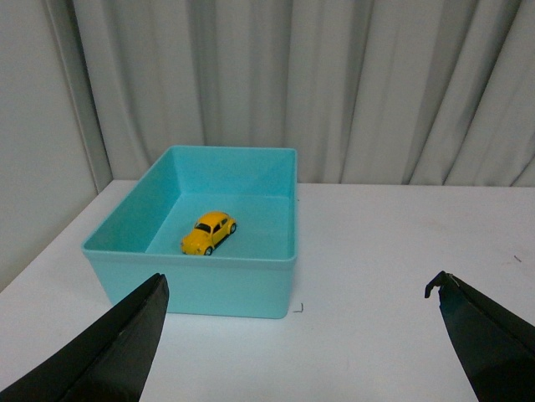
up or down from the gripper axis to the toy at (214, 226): down
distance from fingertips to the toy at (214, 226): 40.4 cm
